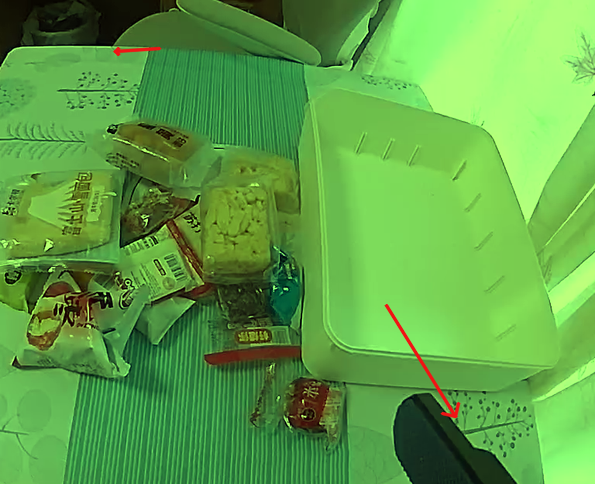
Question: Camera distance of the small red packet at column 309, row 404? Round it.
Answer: 37 cm

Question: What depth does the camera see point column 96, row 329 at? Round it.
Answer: 33 cm

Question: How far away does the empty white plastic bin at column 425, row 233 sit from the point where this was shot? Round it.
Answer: 56 cm

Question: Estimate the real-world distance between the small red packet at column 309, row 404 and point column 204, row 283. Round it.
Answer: 14 cm

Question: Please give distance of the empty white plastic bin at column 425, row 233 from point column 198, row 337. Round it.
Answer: 30 cm

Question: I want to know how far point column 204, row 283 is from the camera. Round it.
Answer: 41 cm

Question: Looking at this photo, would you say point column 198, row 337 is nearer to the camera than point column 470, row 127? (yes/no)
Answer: yes

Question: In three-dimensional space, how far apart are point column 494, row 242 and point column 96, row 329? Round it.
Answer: 44 cm

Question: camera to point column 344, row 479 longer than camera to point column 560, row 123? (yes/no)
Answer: no

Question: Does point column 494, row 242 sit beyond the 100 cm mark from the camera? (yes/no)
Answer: no

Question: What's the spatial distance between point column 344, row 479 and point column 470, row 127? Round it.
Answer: 44 cm

